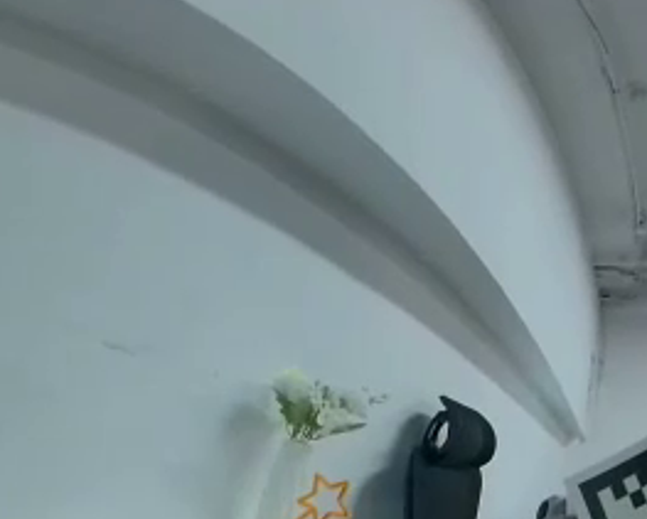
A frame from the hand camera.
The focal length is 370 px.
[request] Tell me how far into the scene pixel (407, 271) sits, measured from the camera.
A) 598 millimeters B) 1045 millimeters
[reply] B
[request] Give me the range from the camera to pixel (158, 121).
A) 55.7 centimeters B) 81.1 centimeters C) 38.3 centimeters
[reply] A
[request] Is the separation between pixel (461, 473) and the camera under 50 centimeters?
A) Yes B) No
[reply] B
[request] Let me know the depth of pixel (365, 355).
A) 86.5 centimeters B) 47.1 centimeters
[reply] A
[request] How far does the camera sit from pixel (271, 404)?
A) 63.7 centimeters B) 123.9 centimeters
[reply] A
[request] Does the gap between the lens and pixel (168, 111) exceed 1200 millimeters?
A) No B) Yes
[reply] A
